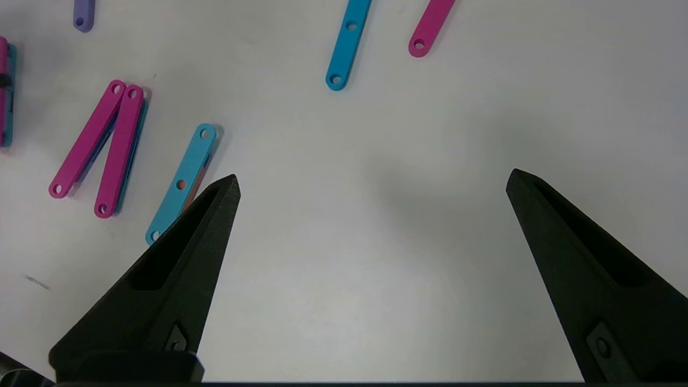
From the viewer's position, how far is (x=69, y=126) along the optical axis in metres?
0.355

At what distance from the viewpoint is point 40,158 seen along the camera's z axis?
1.168 ft

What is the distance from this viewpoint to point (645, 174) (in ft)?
0.831

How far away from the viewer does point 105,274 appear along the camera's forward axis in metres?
0.325

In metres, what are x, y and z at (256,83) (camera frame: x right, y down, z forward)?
(-0.084, -0.106, 0.322)

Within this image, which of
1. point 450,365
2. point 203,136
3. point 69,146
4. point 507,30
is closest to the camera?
point 450,365

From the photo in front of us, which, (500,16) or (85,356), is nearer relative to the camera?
(85,356)

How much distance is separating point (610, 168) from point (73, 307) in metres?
0.476

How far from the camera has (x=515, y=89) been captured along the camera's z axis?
0.913ft

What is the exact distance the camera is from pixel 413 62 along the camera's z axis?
0.297 meters

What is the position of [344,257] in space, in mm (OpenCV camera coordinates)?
(-2, 48, 285)

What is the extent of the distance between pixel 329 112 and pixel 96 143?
229mm

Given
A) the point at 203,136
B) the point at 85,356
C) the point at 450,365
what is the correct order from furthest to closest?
the point at 203,136, the point at 450,365, the point at 85,356

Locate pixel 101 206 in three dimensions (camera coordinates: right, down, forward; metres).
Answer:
(-0.229, 0.008, 0.325)

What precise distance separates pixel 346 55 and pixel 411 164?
0.110m

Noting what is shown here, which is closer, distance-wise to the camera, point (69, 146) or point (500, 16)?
point (500, 16)

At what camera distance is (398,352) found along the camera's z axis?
267mm

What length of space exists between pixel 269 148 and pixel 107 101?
0.170m

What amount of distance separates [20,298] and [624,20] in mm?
588

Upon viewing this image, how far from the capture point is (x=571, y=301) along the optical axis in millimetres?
89

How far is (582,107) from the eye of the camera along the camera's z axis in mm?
267

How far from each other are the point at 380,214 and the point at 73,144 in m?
0.318

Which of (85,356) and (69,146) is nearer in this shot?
(85,356)
